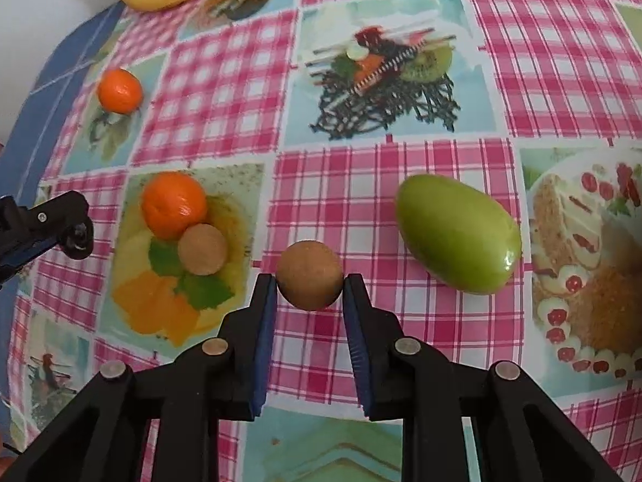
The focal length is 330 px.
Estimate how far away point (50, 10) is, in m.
0.420
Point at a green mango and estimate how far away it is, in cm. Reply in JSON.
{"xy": [456, 241], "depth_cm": 10.5}
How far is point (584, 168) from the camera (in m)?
0.119
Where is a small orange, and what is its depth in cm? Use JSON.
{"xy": [119, 90], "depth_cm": 22.9}
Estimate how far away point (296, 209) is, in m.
0.166
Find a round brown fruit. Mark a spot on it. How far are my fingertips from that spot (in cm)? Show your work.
Where the fingertips would meet: pixel (308, 290), depth: about 12.9 cm
Round brown fruit: pixel (309, 275), depth: about 11.6 cm
Ahead = object depth - fingertip depth = 11.6 - 12.9 = -1.3 cm
Right of the fingertips: about 0.0 cm
Down from the fingertips: about -0.9 cm
Straight-line distance = sqrt(ahead^2 + right^2 + down^2) = sqrt((-1.3)^2 + 0.0^2 + (-0.9)^2) = 1.6 cm
